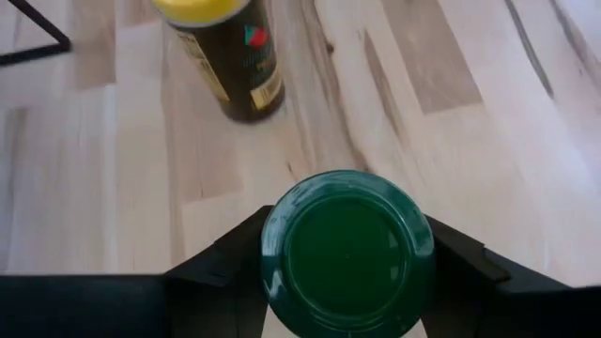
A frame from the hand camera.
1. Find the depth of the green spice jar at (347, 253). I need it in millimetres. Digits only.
72
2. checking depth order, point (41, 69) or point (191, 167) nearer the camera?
point (191, 167)
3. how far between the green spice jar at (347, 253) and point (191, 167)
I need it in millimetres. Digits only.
168
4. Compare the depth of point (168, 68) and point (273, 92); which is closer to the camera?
point (273, 92)
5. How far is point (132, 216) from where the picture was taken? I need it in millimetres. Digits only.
204
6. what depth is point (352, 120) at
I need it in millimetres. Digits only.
216
